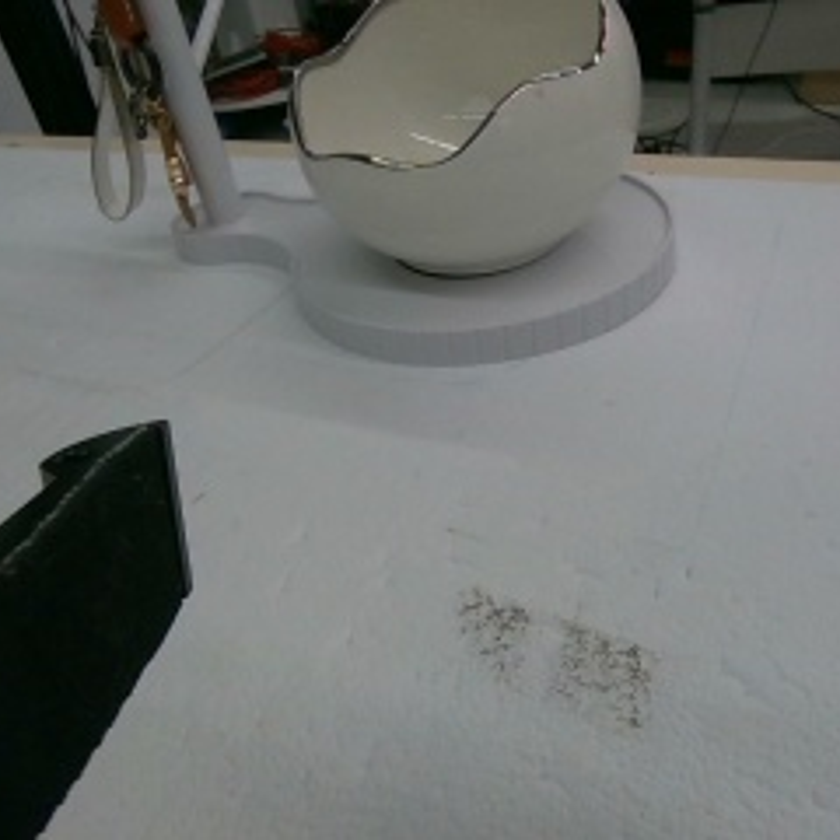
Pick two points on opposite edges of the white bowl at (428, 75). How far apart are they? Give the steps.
True size ≈ 12.7 cm
Opposite edges: (295, 136), (635, 136)
Size in pixels = 635 - 295 = 340 px
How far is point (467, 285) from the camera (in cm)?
29.9
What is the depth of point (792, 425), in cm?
23.3
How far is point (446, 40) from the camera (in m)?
0.325
